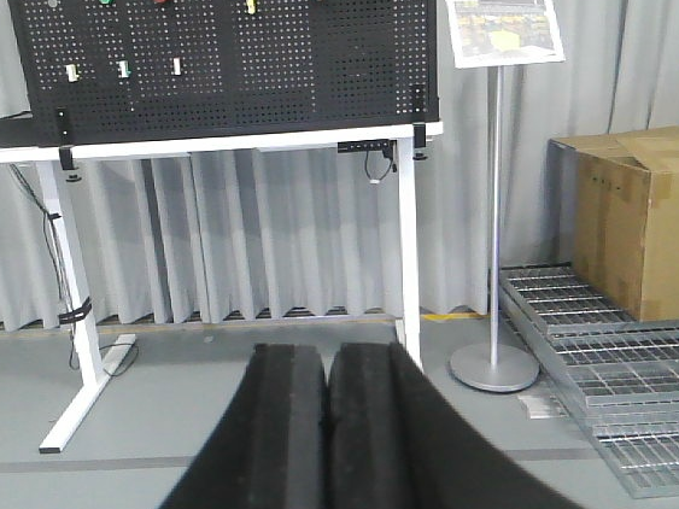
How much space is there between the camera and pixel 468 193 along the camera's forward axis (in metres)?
2.185

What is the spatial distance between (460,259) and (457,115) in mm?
545

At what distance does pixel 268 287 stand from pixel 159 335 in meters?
0.462

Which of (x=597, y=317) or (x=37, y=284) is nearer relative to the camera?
(x=597, y=317)

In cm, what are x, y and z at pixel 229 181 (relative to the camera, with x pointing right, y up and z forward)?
(-39.9, 26.5, 214.7)

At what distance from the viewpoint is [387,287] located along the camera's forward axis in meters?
2.299

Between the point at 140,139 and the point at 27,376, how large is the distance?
3.658 ft

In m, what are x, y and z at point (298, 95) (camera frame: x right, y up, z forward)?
(-0.099, 0.382, 1.418)

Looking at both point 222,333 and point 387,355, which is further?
point 222,333

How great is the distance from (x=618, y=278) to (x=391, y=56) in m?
1.006

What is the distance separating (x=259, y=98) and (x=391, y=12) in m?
0.365

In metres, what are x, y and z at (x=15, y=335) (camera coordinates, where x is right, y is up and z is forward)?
(-1.295, -0.324, 2.392)

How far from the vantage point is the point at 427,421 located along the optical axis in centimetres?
8.9

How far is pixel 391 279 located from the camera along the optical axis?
2284 millimetres

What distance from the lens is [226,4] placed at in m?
1.345

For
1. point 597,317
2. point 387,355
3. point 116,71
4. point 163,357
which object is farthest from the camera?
point 163,357

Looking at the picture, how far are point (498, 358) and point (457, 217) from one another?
0.542 meters

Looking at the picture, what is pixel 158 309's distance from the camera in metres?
2.322

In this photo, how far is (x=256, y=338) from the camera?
2.211 m

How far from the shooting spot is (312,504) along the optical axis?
74mm

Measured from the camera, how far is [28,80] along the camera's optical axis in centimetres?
139.4

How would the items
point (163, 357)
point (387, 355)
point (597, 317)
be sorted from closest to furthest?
point (387, 355)
point (597, 317)
point (163, 357)
